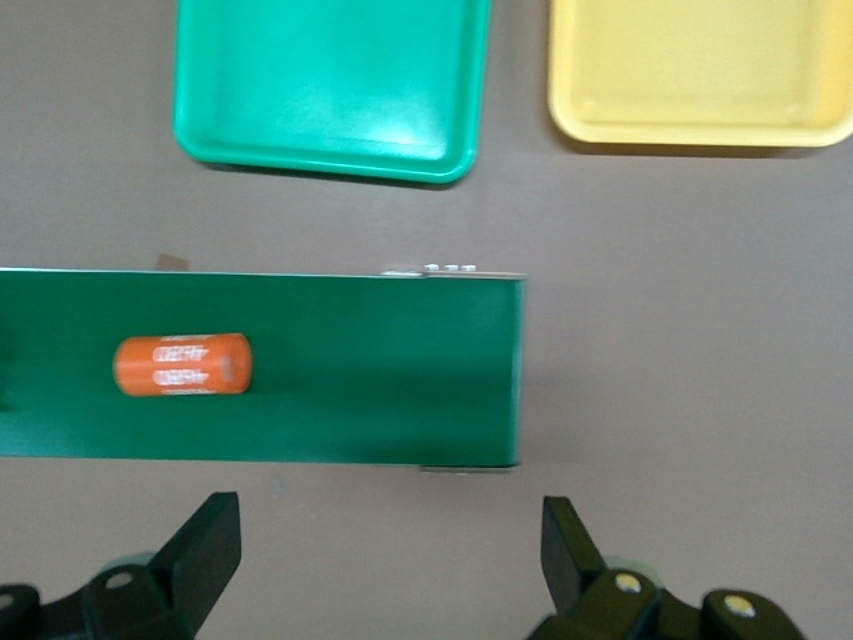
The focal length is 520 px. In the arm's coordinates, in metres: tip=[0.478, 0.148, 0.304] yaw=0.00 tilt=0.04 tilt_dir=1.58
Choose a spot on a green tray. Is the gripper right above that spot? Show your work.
Green tray: pixel (383, 370)
Where the gripper would land: (413, 376)
Error right in the image ≈ -0.023 m
Error up in the image ≈ 0.006 m
Image right, in the arm's axes = (cos(yaw), sin(yaw)) = (cos(0.00), sin(0.00)) = (1.000, 0.000)
Image up, in the arm's axes = (-sin(yaw), cos(yaw)) = (0.000, 1.000)
Move = error right × image right + error up × image up = -0.023 × (1.000, 0.000) + 0.006 × (0.000, 1.000) = (-0.023, 0.006) m
Goal = tip + move = (0.478, 0.148) + (-0.023, 0.006) = (0.455, 0.154) m
Length of the move = √((-0.023)² + 0.006²) = 0.024 m
Lined up (within 0.02 m)? 0.024 ≥ 0.02, so no
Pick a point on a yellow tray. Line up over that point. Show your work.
Yellow tray: pixel (649, 72)
Where the gripper would land: (413, 376)
Error right in the image ≈ 0.209 m
Error up in the image ≈ 0.253 m
Image right, in the arm's axes = (cos(yaw), sin(yaw)) = (cos(0.00), sin(0.00)) = (1.000, 0.000)
Image up, in the arm's axes = (-sin(yaw), cos(yaw)) = (0.000, 1.000)
Move = error right × image right + error up × image up = 0.209 × (1.000, 0.000) + 0.253 × (0.000, 1.000) = (0.209, 0.253) m
Goal = tip + move = (0.478, 0.148) + (0.209, 0.253) = (0.687, 0.401) m
Length of the move = √(0.209² + 0.253²) = 0.328 m
Lined up before the move (within 0.02 m)? 0.328 ≥ 0.02, so no
